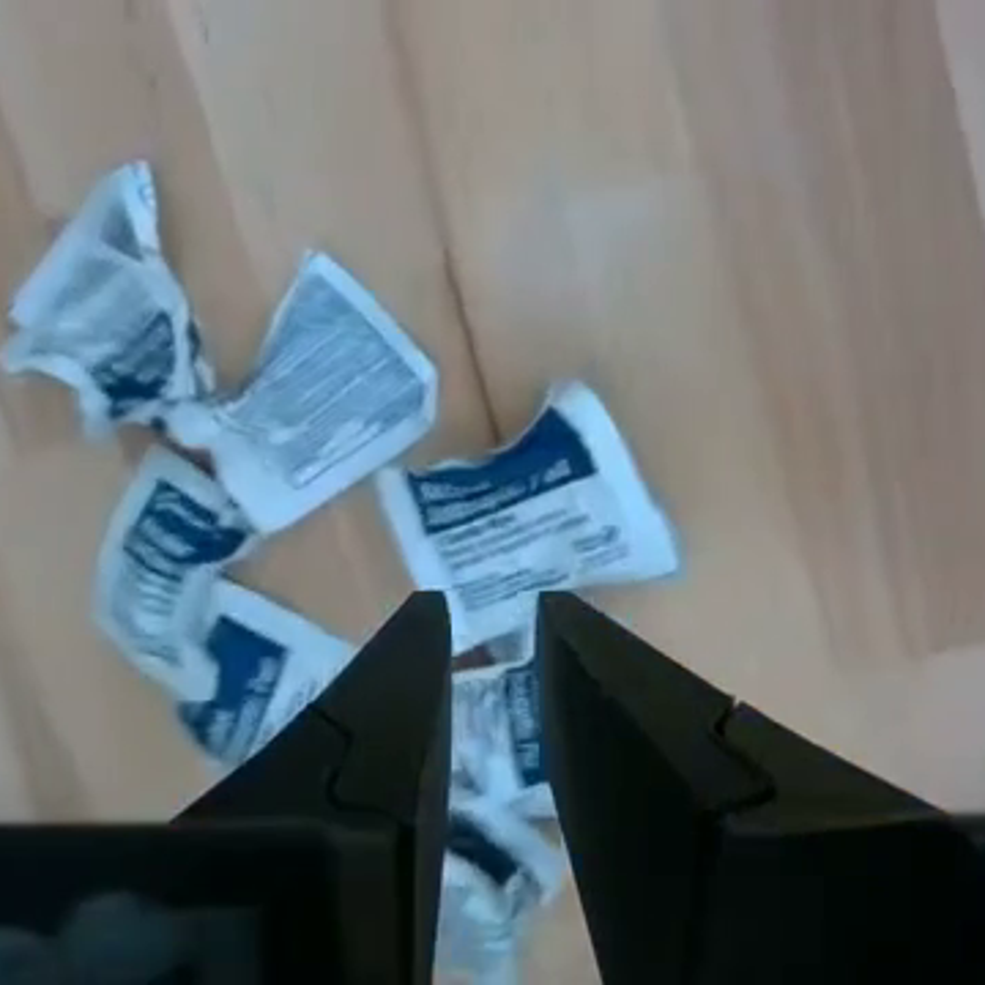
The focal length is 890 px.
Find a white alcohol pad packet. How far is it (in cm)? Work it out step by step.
Location: (280, 658)
Endpoints: (208, 755), (289, 611)
Size in the image = sqrt((289 - 208)^2 + (755 - 611)^2) = 165 px
True size: about 3.9 cm
Distance = focal length * true size / size in the image = 890 * 3.9 / 165 = 21.0 cm
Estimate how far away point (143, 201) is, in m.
0.185
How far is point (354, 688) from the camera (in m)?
0.078
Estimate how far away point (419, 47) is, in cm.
17.1
